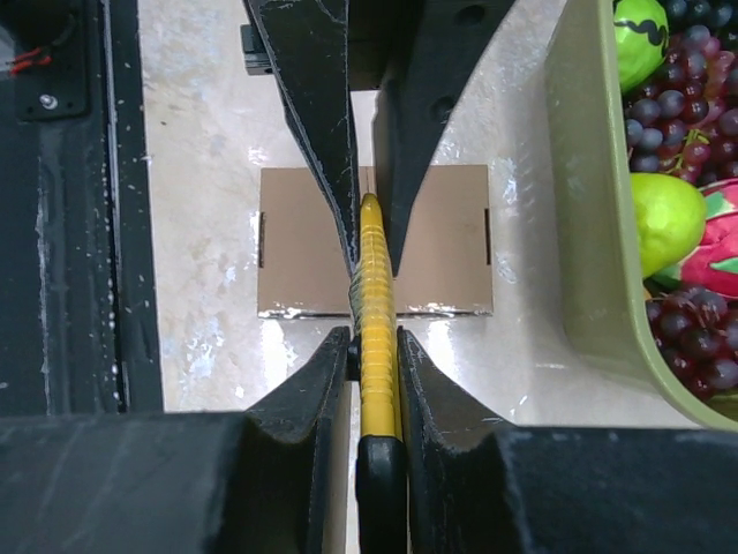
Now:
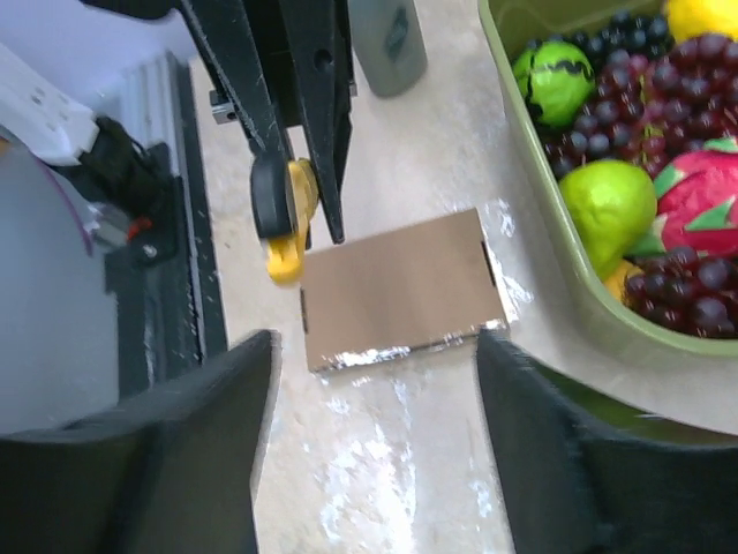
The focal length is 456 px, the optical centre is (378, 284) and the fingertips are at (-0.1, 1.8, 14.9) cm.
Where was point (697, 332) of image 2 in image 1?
[695, 385]
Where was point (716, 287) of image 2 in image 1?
[736, 349]
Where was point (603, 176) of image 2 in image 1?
[667, 195]
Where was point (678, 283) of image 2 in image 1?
[704, 336]
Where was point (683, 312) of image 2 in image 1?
[695, 364]
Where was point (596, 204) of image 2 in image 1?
[650, 226]
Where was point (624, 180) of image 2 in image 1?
[687, 208]
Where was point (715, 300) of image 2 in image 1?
[734, 364]
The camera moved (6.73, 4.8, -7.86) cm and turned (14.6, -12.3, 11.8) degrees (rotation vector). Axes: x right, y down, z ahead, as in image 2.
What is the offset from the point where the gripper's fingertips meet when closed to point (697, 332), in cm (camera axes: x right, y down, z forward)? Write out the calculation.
Match in image 1: (695, 385)
Lens distortion: small
Without the rotation = (695, 385) rotated by (-14.6, 12.3, -11.8) degrees = (943, 451)
Disparity in x = 943 − 697 = 246 px
Pixels from centre = 943 − 378 = 565 px
Depth = (focal length × move right − pixels from centre × move ahead) ÷ disparity = (456 × 6.73 − 565 × (-7.86)) ÷ 246 = (3068.88 − (-4440.9)) ÷ 246 = 7509.78 ÷ 246 = 30.5 cm
Right of the camera ≈ 21.7 cm
Down from the camera ≈ 3.3 cm
Offset = (right, down, depth) − fingertips = (21.7, 3.3, 30.5) − (-0.1, 1.8, 14.9) = (21.8, 1.5, 15.6) cm
Would closing now pinch that exact spot? no
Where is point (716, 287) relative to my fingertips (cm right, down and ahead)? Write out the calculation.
Match in image 1: (736, 349)
Lens distortion: small
Without the rotation = (736, 349) rotated by (-14.6, 12.3, -11.8) degrees = (982, 393)
Disparity in x = 982 − 716 = 266 px
Pixels from centre = 982 − 378 = 604 px
Depth = (focal length × move right − pixels from centre × move ahead) ÷ disparity = (456 × 6.73 − 604 × (-7.86)) ÷ 266 = (3068.88 − (-4747.44)) ÷ 266 = 7816.32 ÷ 266 = 29.4 cm
Right of the camera ≈ 22.2 cm
Down from the camera ≈ 0.3 cm
Offset = (right, down, depth) − fingertips = (22.2, 0.3, 29.4) − (-0.1, 1.8, 14.9) = (22.3, -1.5, 14.5) cm
Would closing now pinch that exact spot? no
